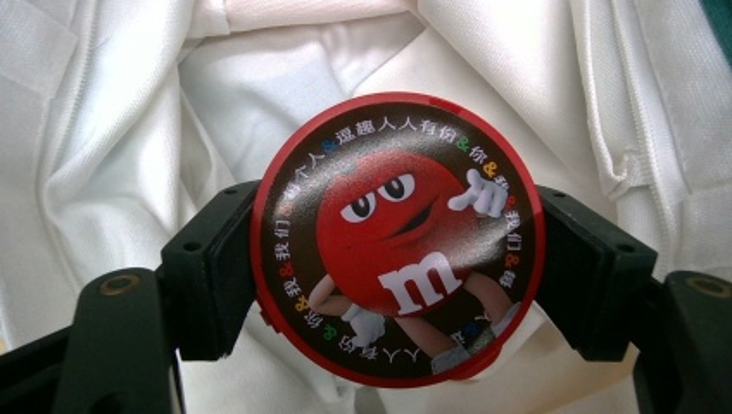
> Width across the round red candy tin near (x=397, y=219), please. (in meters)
0.059
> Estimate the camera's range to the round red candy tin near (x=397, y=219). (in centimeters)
7.4
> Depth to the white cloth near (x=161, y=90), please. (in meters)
0.150
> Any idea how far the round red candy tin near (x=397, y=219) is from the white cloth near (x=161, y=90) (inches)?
5.0
